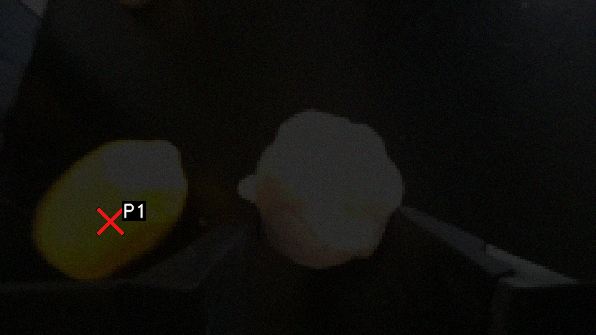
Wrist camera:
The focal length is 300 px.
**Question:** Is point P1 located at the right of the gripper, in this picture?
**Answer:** no

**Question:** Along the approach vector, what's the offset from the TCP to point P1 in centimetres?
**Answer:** about 1.7 centimeters

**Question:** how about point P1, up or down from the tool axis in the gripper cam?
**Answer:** down

